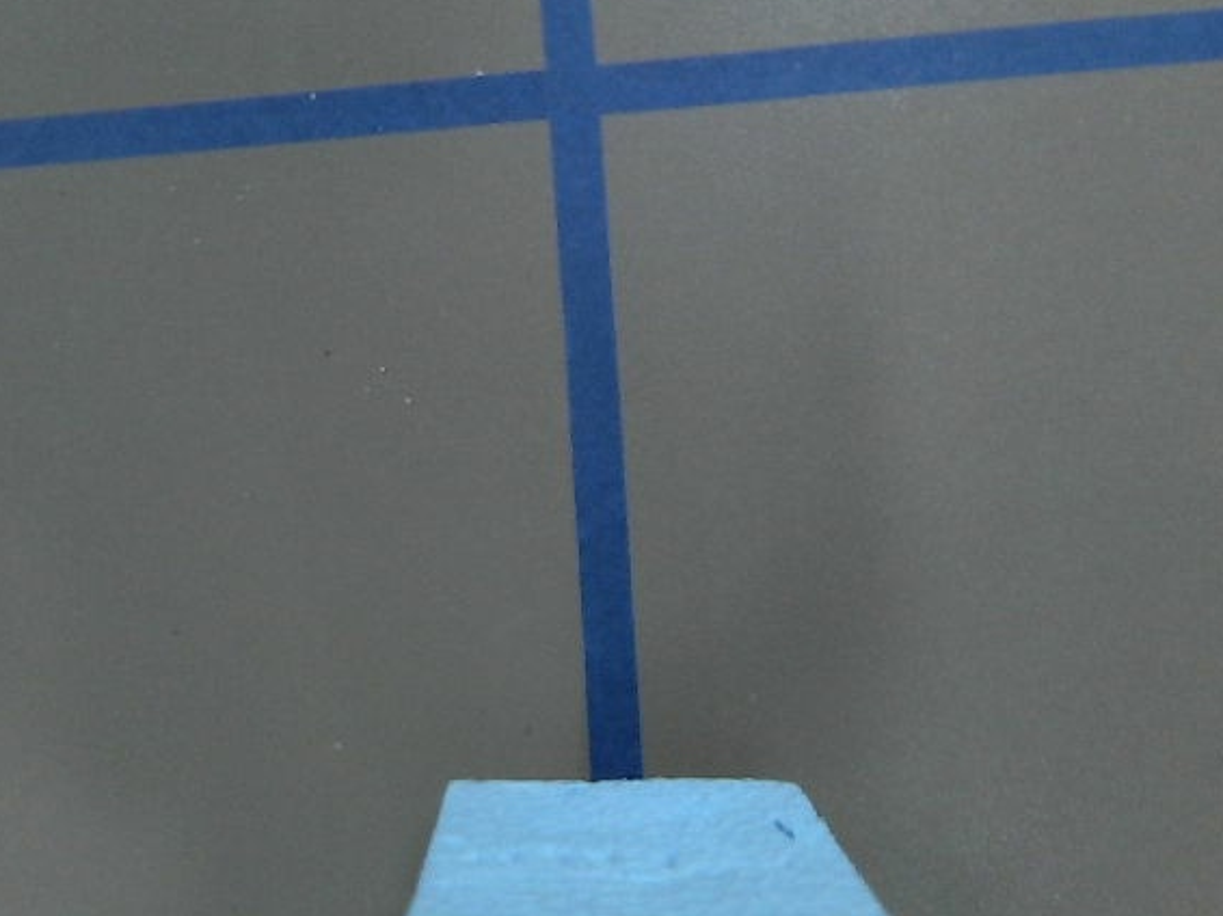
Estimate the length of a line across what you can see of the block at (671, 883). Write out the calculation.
Physical size ≈ 5.5 cm
Edges: (420, 883), (865, 883)
Size in the image = 865 − 420 = 445 px
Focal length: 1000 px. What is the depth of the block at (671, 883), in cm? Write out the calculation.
Depth = focal length × physical size / size in the image = 1000 × 5.5 / 445 = 12.4 cm
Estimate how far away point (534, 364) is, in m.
0.195
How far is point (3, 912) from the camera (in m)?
0.196
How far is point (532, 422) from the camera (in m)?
0.195
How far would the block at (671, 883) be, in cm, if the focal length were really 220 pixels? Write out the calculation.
Depth = focal length × physical size / size in the image = 220 × 5.5 / 445 = 2.7 cm
